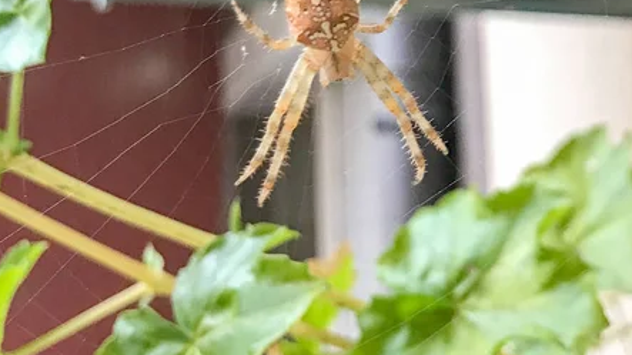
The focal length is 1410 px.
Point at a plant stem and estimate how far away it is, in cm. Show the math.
Position in the image: (109, 203)
Edges: (10, 161), (209, 243)
Span in the image = sqrt((209 - 10)**2 + (243 - 161)**2) = 215 px
Physical span ~ 3.3 cm
Depth = focal length * physical span / span in the image = 1410 * 3.3 / 215 = 21.6 cm
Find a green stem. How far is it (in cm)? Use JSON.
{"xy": [72, 240], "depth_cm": 21.8}
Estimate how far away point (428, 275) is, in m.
0.198
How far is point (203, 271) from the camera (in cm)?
20.2
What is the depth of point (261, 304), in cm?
19.5
